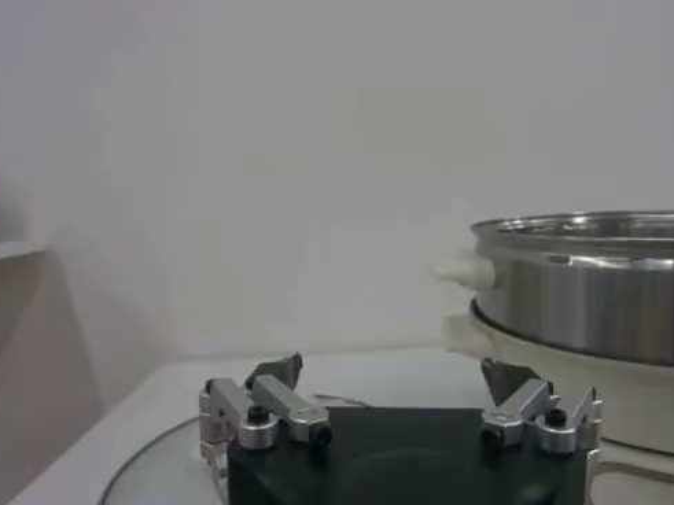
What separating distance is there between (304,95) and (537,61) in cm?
34.8

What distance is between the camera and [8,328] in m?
0.78

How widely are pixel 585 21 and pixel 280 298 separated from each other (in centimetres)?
62.3

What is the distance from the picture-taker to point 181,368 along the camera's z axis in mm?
740

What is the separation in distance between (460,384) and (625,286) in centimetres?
34.4

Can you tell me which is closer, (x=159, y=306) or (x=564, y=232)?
(x=564, y=232)

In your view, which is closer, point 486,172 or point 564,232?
point 564,232

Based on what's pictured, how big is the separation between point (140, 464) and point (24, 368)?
43.9 centimetres

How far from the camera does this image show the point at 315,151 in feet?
2.24

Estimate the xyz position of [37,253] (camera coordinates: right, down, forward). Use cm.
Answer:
(-46.7, 0.1, 74.7)

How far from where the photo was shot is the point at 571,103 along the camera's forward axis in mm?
651

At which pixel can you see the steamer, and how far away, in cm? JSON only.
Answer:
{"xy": [649, 294], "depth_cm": 26.2}

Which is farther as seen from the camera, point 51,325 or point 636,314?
point 51,325

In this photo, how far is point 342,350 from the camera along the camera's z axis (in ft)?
2.43

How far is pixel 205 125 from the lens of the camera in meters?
0.69

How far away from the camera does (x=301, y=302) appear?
0.73 metres

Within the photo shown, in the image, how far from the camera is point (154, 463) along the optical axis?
48.3cm

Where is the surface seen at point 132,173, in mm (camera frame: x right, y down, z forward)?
(-307, -119, 710)
